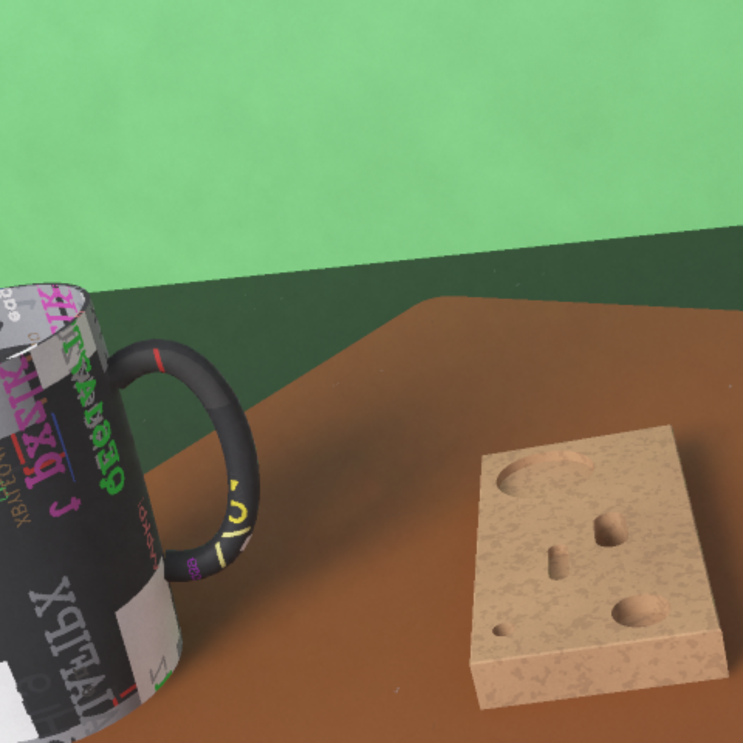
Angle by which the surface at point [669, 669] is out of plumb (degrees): 0
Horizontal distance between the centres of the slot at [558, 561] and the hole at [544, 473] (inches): 2.3
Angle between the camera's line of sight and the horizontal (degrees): 21
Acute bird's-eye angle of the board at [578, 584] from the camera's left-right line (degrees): 84
